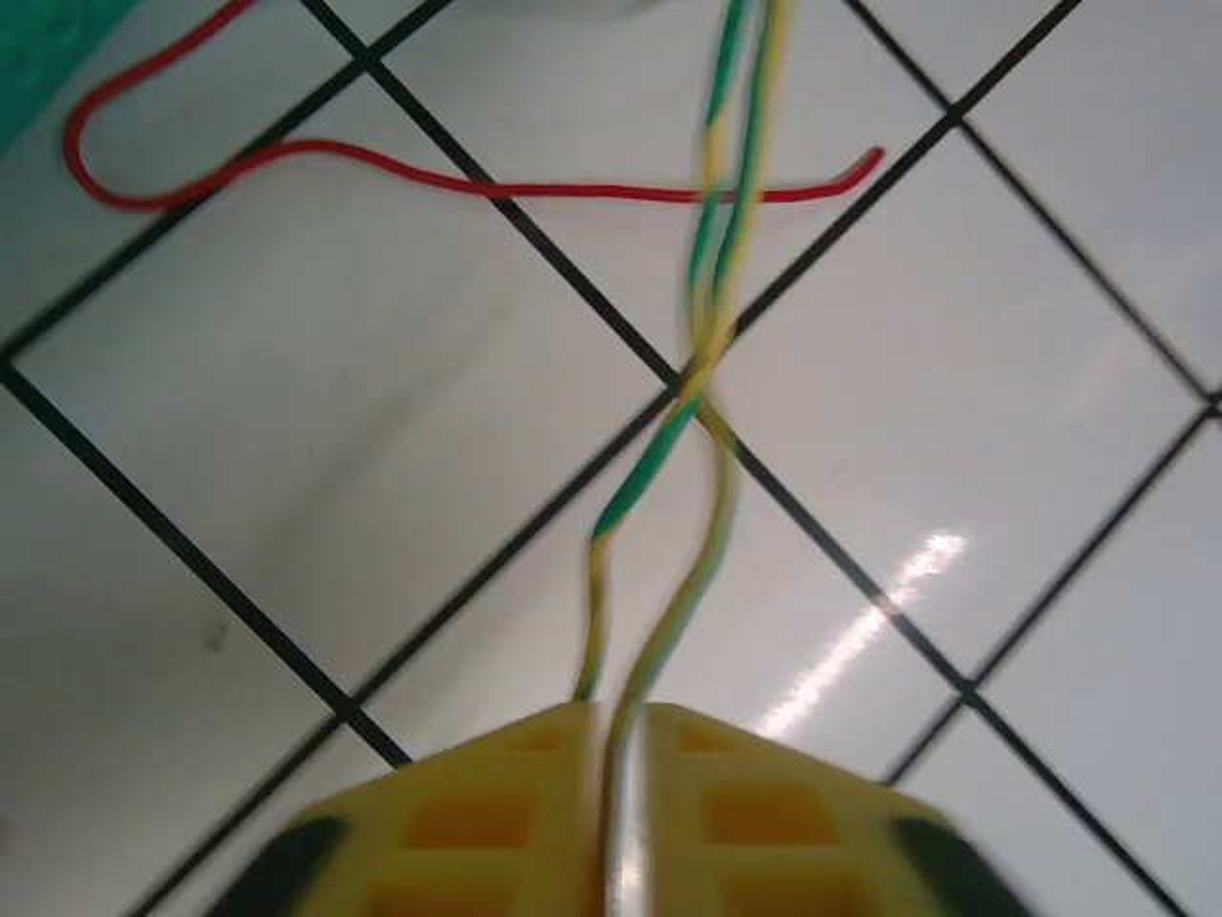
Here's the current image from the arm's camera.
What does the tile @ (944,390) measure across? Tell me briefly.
3.7 inches
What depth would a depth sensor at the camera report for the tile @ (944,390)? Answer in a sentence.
The depth is 7.1 inches.
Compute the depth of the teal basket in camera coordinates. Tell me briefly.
5.6 inches or so.
